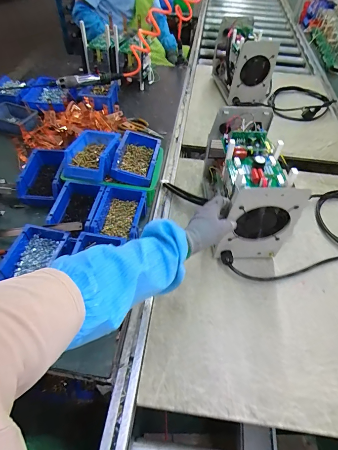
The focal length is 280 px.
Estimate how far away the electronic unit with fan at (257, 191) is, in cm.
67.2
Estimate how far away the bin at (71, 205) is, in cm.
67.8
